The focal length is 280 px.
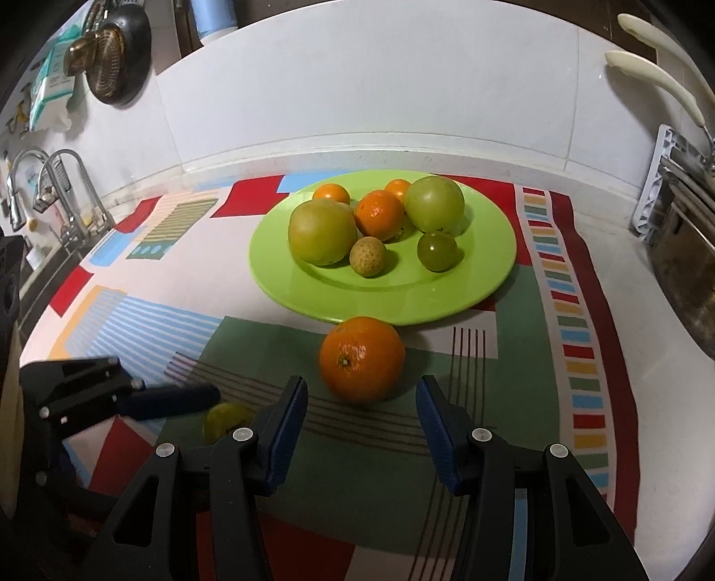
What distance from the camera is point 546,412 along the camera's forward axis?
0.118m

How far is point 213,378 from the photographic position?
0.505 ft

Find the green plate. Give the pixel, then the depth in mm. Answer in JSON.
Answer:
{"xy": [402, 308], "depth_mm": 159}

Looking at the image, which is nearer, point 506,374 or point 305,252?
point 506,374

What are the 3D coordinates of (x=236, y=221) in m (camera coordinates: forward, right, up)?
(0.291, -0.149, 0.102)

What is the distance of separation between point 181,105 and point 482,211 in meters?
0.462

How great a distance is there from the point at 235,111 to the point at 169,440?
39.7 centimetres

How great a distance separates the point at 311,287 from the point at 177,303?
13.4 centimetres

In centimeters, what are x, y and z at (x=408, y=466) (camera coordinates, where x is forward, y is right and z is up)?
(11.3, 2.2, -7.5)

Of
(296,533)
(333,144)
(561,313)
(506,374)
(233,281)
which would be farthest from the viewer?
(333,144)

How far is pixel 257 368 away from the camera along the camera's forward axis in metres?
0.157

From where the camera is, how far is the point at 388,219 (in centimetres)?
19.8

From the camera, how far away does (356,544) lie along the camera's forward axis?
0.089m

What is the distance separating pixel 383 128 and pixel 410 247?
0.178 meters

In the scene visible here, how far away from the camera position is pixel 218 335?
6.97 inches

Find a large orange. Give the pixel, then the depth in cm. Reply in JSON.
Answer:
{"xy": [362, 357], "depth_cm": 11.7}

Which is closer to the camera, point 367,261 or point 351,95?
point 367,261

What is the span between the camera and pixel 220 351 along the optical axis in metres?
0.168

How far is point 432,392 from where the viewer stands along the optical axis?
100 mm
